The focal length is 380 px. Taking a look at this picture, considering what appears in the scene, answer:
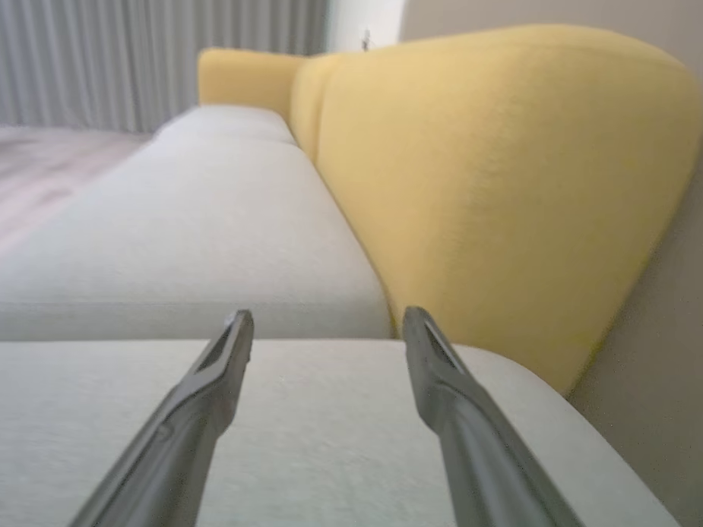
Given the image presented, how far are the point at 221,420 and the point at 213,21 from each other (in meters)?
3.633

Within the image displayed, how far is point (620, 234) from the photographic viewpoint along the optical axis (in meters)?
0.481

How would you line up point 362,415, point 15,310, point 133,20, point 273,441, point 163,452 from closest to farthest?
point 163,452
point 273,441
point 362,415
point 15,310
point 133,20

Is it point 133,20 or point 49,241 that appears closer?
point 49,241

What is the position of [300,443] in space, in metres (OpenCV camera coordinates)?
(-0.034, 0.121, 0.240)

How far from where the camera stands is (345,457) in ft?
0.781

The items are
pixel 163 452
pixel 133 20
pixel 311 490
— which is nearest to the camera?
pixel 163 452

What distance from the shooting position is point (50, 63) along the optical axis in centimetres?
279.0

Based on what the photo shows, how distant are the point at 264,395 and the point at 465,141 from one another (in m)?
0.356

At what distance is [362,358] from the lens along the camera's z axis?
0.349 metres

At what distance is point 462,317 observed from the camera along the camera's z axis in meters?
0.503

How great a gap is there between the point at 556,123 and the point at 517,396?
27.8 centimetres

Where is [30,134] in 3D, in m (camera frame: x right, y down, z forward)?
(-2.416, -0.982, 2.650)

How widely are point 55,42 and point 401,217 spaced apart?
359.6cm

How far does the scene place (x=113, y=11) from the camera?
9.075 ft

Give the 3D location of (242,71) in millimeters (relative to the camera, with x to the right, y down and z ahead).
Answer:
(-692, -1214, 2383)

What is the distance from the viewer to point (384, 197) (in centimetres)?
65.8

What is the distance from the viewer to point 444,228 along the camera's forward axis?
0.484 metres

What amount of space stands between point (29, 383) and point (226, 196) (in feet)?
1.698

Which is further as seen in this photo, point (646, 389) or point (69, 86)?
point (69, 86)

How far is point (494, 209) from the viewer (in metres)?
0.442

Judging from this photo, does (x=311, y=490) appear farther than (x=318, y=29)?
No

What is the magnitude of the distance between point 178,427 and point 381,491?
0.196 m
